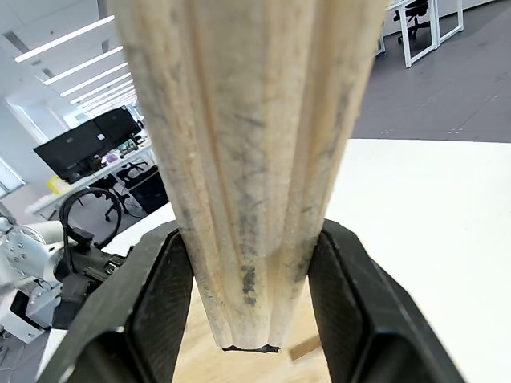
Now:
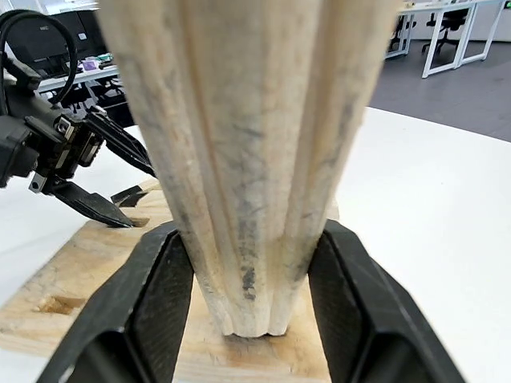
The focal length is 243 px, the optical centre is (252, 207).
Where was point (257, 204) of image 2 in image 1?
moved
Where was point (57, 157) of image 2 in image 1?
hidden
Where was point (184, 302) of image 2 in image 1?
on the gripper
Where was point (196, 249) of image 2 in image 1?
on the gripper
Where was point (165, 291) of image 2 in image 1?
on the gripper
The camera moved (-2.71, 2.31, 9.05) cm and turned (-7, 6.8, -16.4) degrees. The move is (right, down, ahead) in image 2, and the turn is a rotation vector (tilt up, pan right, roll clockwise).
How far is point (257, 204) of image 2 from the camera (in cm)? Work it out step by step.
Same point in image 1: it moved, so can't triangulate
Estimated depth ≈ 6.1 cm
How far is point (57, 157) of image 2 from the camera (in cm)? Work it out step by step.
Same point in image 1: hidden, so can't triangulate
Estimated depth ≈ 19.9 cm
